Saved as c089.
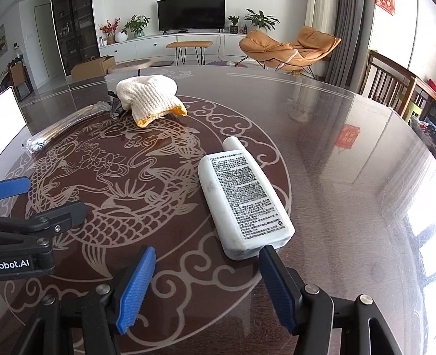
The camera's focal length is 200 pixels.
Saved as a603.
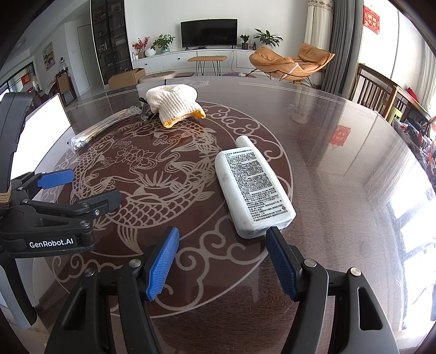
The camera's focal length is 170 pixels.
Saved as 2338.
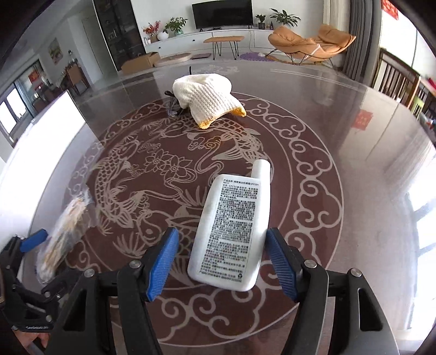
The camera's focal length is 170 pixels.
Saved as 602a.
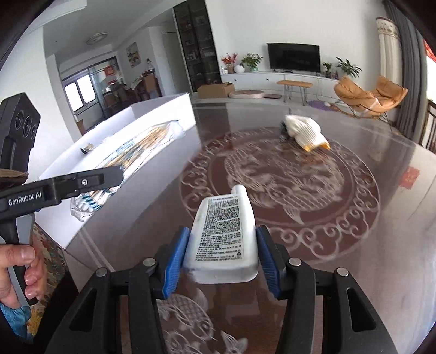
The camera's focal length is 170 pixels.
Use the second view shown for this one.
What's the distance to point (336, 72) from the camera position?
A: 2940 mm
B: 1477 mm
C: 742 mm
B: 1477 mm

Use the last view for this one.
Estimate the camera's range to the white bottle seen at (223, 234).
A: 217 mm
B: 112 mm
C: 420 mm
B: 112 mm

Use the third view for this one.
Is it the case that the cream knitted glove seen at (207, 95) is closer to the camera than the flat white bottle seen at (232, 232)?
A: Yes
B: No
B: No

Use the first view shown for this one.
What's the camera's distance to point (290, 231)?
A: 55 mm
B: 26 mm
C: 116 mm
C: 116 mm

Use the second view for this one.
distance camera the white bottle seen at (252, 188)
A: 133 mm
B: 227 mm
A: 133 mm

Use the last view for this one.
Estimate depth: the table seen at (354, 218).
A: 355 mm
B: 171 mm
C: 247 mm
B: 171 mm

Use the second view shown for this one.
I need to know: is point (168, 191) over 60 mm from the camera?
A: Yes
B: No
A: Yes

